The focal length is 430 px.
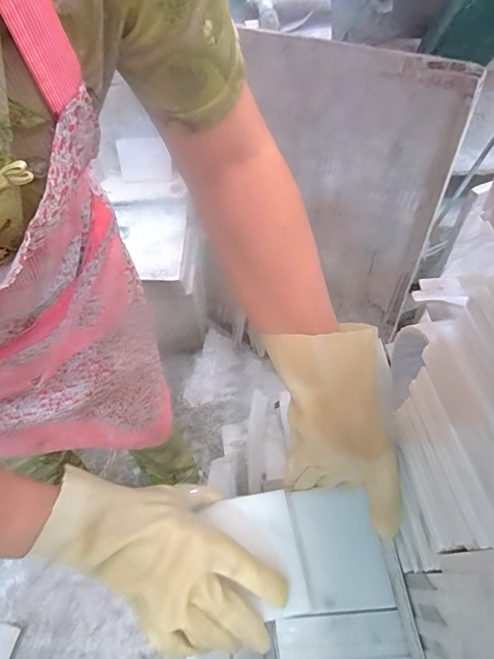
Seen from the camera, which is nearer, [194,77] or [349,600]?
[194,77]

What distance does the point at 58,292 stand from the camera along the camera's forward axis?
1.356 feet

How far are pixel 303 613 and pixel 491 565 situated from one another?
18.9cm

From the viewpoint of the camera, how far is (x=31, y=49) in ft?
0.60

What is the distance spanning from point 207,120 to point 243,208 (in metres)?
0.06

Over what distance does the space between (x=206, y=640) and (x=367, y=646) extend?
0.13 m

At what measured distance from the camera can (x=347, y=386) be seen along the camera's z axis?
0.32m

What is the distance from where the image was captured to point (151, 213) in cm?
102.6

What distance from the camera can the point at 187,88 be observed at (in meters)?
0.24

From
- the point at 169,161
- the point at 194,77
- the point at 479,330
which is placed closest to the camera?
the point at 479,330

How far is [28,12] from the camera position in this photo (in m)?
0.17

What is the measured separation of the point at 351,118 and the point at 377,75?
72mm

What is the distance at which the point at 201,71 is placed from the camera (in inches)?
9.34

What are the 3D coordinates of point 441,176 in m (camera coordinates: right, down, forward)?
(0.290, -0.228, 0.650)

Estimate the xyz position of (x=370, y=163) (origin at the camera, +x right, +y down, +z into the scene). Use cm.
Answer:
(20.5, -27.6, 72.1)

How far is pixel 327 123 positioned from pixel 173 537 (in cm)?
68.6

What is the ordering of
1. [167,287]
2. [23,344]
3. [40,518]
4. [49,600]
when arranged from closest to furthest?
1. [40,518]
2. [23,344]
3. [49,600]
4. [167,287]

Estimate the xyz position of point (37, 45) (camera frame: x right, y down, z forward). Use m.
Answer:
(-0.090, -0.122, 0.184)

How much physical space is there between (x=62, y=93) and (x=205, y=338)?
1038mm

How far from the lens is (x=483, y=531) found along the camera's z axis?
0.706 ft

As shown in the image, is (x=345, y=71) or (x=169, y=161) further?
(x=169, y=161)

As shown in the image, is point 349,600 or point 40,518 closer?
point 40,518

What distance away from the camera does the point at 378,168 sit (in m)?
0.72
